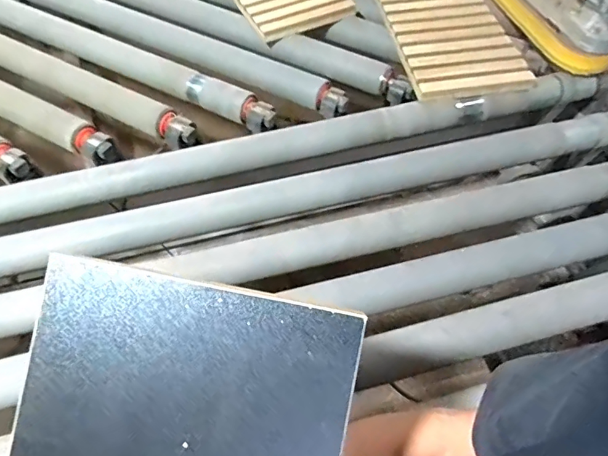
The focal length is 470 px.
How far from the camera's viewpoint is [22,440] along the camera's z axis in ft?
0.864

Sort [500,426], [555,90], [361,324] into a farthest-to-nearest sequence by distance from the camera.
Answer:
[555,90], [500,426], [361,324]

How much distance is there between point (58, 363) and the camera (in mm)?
263

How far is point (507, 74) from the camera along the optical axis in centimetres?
72.0

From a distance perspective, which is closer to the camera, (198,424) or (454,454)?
(198,424)

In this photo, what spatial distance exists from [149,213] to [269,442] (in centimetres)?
45.0

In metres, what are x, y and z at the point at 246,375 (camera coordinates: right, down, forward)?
(-0.033, 0.084, 0.265)

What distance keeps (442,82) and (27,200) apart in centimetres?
63.1

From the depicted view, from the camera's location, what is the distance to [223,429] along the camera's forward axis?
26.4cm

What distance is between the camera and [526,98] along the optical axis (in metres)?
0.749

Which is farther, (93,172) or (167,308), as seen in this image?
(93,172)

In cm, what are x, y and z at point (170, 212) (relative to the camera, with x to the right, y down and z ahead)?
(-18.3, -2.2, 63.8)

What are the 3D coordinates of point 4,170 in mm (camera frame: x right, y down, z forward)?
(-451, -87, 692)

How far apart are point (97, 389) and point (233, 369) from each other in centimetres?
7.8

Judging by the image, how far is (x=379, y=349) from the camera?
527 millimetres

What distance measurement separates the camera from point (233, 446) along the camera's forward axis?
26.4 centimetres

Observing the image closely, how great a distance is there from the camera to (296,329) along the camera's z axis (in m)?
0.263

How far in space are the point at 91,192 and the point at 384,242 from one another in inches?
16.60

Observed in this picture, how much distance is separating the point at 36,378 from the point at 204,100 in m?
0.598

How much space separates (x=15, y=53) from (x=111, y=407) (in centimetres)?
82.3

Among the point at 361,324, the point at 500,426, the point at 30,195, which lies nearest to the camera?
the point at 361,324

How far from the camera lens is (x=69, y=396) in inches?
10.36

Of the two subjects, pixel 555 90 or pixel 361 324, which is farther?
pixel 555 90
